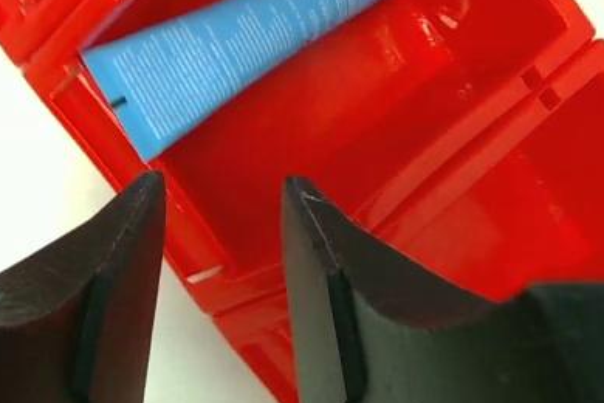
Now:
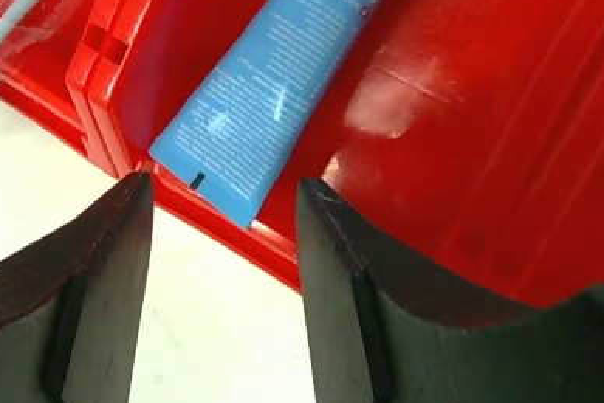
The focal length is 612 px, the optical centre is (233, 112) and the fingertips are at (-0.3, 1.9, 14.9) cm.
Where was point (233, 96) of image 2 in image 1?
[185, 50]
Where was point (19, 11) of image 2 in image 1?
out of view
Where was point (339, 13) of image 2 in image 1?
[294, 34]
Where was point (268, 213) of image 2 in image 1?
[172, 160]
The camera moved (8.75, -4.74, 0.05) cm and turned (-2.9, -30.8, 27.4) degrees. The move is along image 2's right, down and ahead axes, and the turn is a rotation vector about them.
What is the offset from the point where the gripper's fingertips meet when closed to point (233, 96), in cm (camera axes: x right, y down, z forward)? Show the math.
Same point in image 1: (185, 50)
Lens distortion: small
Without the rotation = (185, 50) rotated by (2.9, 30.8, -27.4) degrees = (486, -40)
Shift in x = 486 - 233 = 253 px
Pixels from centre = 486 - 233 = 253 px
Depth = (focal length * move right - pixels from centre * move ahead) / shift = (612 * 8.75 - 253 * 0.05) / 253 = (5355 - 12.65) / 253 = 5342.35 / 253 = 21.1 cm
Right of the camera = (x - centre x) * depth / focal length = (233 - 233) * 21.1 / 612 = 0.0 cm
Down from the camera = (y - centre y) * depth / focal length = (96 - 112) * 21.1 / 612 = -0.6 cm
Offset = (right, down, depth) - fingertips = (0.0, -0.6, 21.1) - (-0.3, 1.9, 14.9) = (0.3, -2.5, 6.2) cm
Between the fingers? no
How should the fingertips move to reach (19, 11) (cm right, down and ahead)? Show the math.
Same point in image 1: out of view, so can't triangulate
Estimated depth ≈ 25.2 cm
Right of the camera = (x - centre x) * depth / focal length = (19 - 233) * 25.2 / 612 = -8.8 cm
Down from the camera = (y - centre y) * depth / focal length = (11 - 112) * 25.2 / 612 = -4.2 cm
Offset = (right, down, depth) - fingertips = (-8.8, -4.2, 25.2) - (-0.3, 1.9, 14.9) = (-8.5, -6.1, 10.3) cm
Between the fingers? no
